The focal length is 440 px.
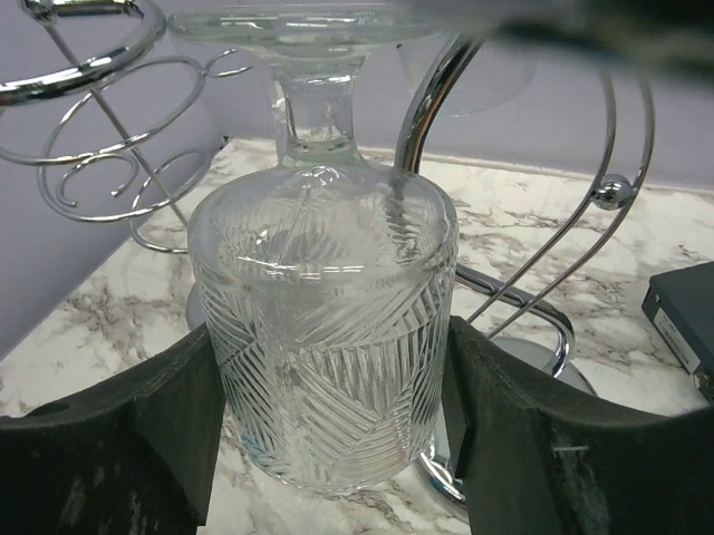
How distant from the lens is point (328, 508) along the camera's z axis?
325mm

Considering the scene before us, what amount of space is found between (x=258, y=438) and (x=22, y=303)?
0.613 meters

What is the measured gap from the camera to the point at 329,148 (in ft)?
0.308

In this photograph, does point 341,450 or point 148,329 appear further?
point 148,329

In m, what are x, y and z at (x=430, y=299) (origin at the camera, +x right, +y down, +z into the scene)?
(0.016, 0.006, 0.098)

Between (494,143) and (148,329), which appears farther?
(494,143)

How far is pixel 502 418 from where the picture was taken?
93mm

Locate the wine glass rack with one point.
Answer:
(489, 282)

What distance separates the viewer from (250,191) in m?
0.098

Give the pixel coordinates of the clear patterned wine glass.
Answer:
(335, 323)

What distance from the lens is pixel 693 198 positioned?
0.438 meters

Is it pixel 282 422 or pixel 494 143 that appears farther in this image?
pixel 494 143

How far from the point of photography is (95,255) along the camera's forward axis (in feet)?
2.074

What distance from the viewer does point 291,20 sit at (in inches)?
3.00

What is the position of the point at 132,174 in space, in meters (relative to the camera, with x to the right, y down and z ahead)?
(-0.344, -0.145, 0.654)

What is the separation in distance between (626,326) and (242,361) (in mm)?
366

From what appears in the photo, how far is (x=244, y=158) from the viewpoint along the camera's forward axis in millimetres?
691

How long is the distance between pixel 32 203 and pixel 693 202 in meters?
0.764

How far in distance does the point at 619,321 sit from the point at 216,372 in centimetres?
35.9
